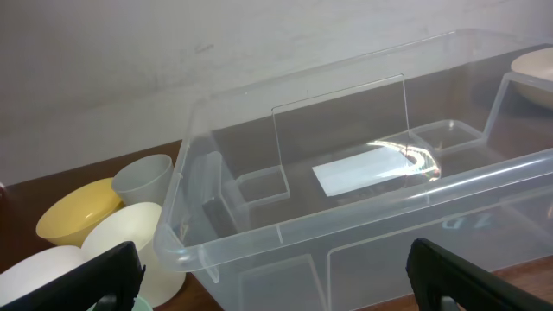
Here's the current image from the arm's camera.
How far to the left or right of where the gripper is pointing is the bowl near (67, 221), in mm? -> left 300
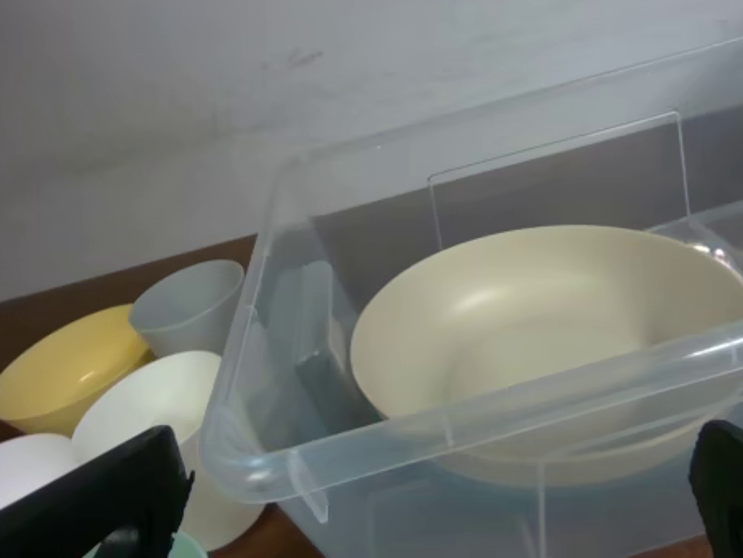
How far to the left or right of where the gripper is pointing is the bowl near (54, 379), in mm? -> left 300
